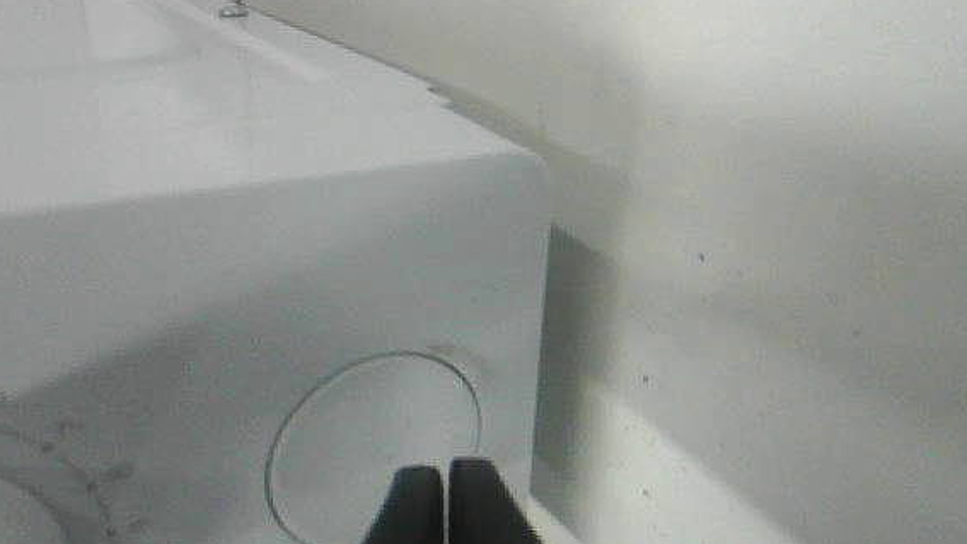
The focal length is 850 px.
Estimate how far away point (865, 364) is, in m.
0.10
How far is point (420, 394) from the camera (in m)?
0.13
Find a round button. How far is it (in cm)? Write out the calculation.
Pixel: (360, 439)
Opposite edges: (274, 518), (458, 369)
Size in pixels = √((458 - 274)² + (518 - 369)²) = 237 px
Actual size ≈ 3.5 cm
Depth = focal length · actual size / size in pixels = 850 · 3.5 / 237 = 12.6 cm
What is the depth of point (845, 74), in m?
0.10
